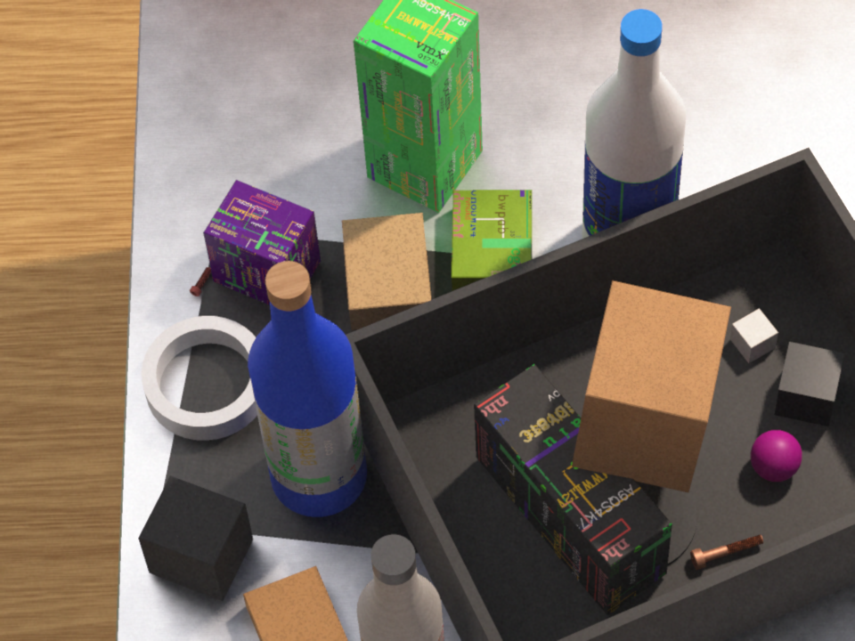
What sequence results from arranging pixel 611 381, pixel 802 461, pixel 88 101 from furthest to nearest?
pixel 88 101
pixel 802 461
pixel 611 381

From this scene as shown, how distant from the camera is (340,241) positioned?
7.113ft

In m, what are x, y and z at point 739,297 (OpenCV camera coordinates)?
(0.252, -0.018, 2.125)

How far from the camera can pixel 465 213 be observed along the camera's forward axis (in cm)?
214.3

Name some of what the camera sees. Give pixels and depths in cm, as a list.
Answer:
- box (489, 232): 213.3 cm
- bolt (200, 282): 214.5 cm

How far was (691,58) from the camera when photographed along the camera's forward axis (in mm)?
2246

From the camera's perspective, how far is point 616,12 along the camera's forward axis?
2.272 metres

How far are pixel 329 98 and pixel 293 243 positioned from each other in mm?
208

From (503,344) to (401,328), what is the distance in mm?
125

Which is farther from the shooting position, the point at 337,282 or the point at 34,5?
the point at 34,5

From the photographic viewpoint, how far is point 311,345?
1.855 m

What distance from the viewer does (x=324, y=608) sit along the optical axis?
6.503ft

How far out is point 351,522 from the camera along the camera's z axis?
6.700 ft

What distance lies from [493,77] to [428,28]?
222 millimetres

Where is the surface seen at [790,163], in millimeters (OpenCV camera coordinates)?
(282, -122, 2048)

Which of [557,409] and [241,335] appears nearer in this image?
[557,409]

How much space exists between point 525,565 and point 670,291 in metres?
0.269

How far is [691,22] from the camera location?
2264 millimetres
